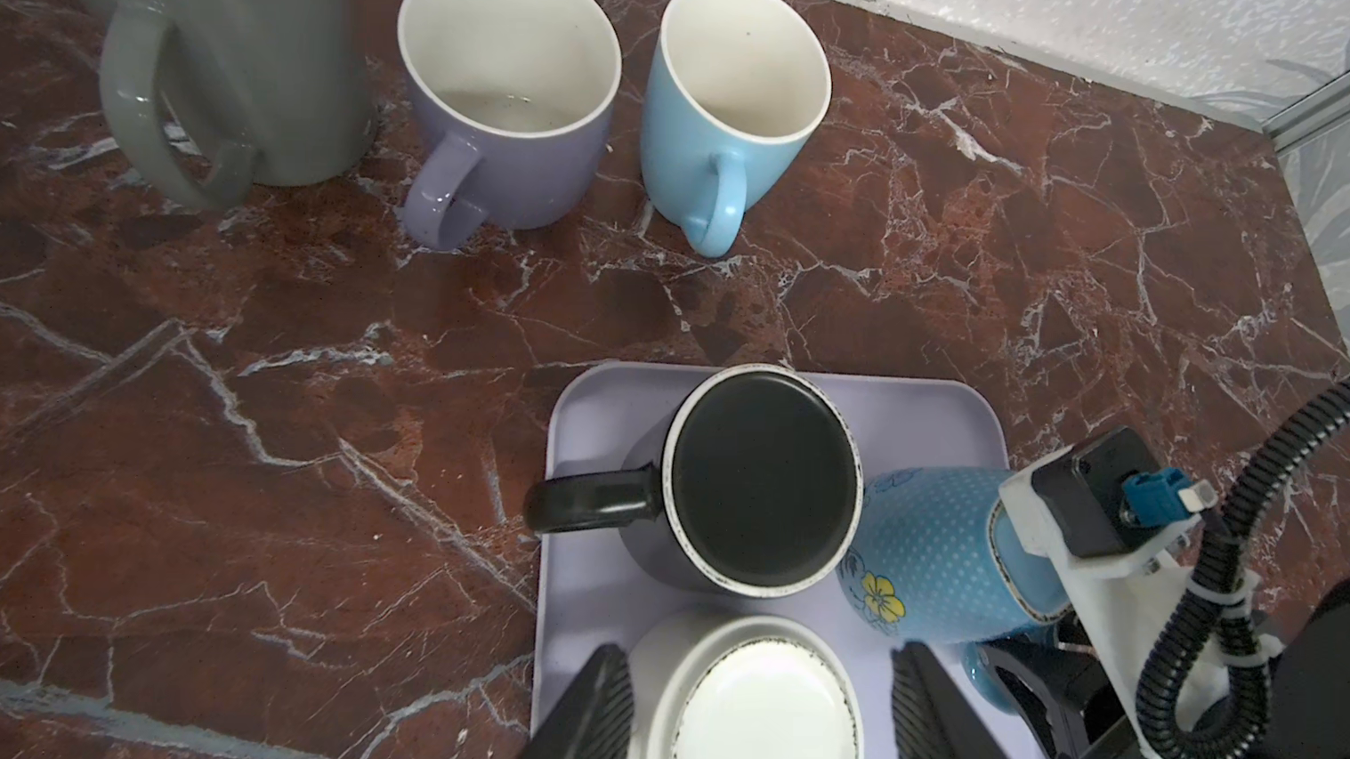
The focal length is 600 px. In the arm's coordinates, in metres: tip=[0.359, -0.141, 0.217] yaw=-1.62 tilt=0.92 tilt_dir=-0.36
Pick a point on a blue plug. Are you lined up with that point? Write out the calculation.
Blue plug: at (1146, 493)
Going straight down, the gripper lands at: (587, 632)
Offset right in the picture ≈ 0.140 m
Offset up in the picture ≈ 0.039 m
Picture right, in the arm's axes = (cos(yaw), sin(yaw)) = (cos(-1.62), sin(-1.62)) = (-0.049, -0.999)
Picture up, in the arm's axes = (-sin(yaw), cos(yaw)) = (0.999, -0.049)
Move = offset right * picture right + offset up * picture up = 0.140 * (-0.049, -0.999) + 0.039 * (0.999, -0.049) = (0.032, -0.142) m
Goal = tip + move = (0.359, -0.141) + (0.032, -0.142) = (0.391, -0.283) m
Distance to move = sqrt(0.032^2 + (-0.142)^2) = 0.146 m
Lined up (within 0.02 m)? 0.146 >= 0.02, so no
